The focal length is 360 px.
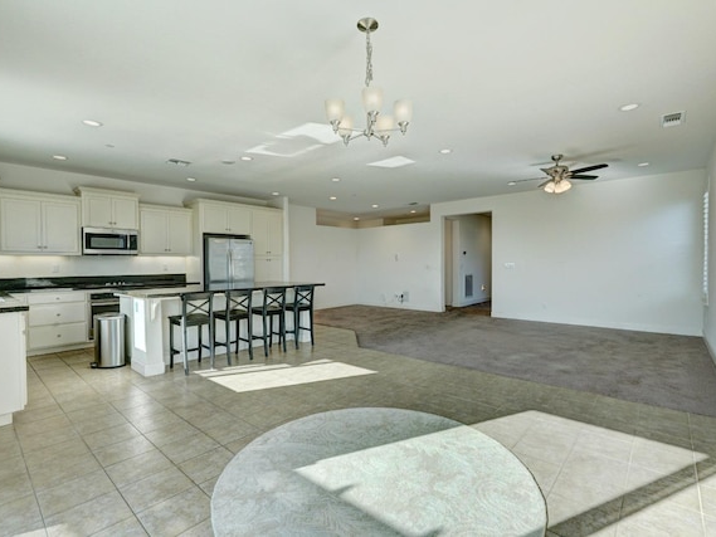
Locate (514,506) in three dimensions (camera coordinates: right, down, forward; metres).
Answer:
(0.58, 0.88, 1.33)

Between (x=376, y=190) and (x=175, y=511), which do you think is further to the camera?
(x=376, y=190)

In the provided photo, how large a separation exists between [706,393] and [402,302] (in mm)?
6952

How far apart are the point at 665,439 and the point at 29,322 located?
23.9 feet

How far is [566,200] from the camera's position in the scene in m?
7.17

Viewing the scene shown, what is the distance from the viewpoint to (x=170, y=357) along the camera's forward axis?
182 inches

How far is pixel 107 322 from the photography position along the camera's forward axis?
467 centimetres

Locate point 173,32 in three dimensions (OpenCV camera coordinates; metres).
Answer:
(-1.17, -1.51, 2.34)

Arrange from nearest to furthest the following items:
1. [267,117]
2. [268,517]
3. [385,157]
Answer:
[268,517] → [267,117] → [385,157]

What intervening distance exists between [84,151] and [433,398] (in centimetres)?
525

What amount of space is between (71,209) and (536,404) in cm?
682

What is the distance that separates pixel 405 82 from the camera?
297cm

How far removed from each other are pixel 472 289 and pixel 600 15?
8.82 meters

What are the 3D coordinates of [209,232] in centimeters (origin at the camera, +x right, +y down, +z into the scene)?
(-279, -69, 693)

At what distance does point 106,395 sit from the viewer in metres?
3.68

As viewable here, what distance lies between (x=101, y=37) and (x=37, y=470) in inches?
111

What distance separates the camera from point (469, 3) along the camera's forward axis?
2.05 m

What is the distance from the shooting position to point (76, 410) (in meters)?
3.31

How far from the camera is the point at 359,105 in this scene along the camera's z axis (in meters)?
3.37

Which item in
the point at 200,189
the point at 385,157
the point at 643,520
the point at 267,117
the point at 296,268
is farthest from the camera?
the point at 296,268

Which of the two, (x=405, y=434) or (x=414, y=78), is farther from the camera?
(x=414, y=78)

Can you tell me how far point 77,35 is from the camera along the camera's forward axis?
2.38m

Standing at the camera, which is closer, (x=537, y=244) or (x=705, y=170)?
(x=705, y=170)
